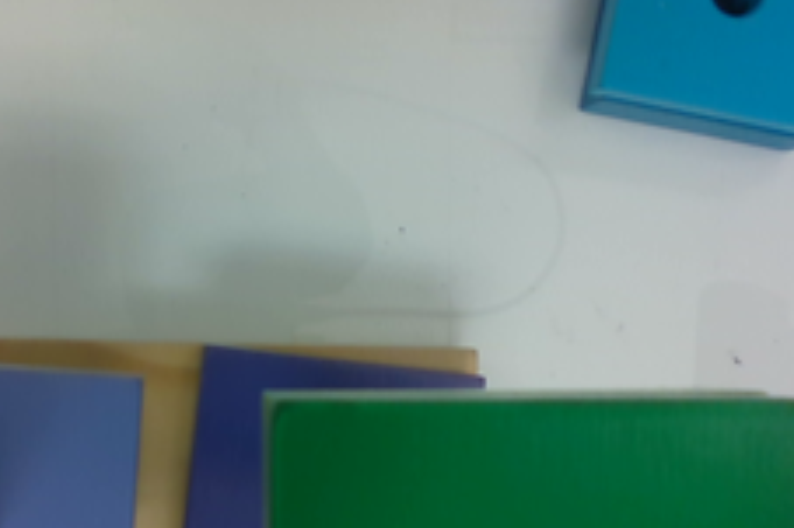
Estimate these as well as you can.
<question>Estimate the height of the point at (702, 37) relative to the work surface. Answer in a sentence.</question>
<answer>It's 2.3 centimeters up.</answer>
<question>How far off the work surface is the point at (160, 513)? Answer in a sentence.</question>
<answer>It's 2.0 centimeters up.</answer>
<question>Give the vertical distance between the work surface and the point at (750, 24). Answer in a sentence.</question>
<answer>Its height is 2.4 centimeters.</answer>
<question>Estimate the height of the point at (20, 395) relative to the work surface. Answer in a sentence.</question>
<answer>It's 8.9 centimeters up.</answer>
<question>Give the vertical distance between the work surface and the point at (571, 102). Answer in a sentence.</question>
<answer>It's 0.0 centimeters up.</answer>
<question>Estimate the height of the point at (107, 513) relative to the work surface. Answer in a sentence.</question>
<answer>It's 9.1 centimeters up.</answer>
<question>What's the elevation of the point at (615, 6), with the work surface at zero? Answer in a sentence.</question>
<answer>Its height is 2.0 centimeters.</answer>
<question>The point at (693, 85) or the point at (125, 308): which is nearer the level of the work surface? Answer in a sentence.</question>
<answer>It's the point at (125, 308).</answer>
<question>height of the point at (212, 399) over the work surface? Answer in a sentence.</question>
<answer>It's 3.3 centimeters up.</answer>
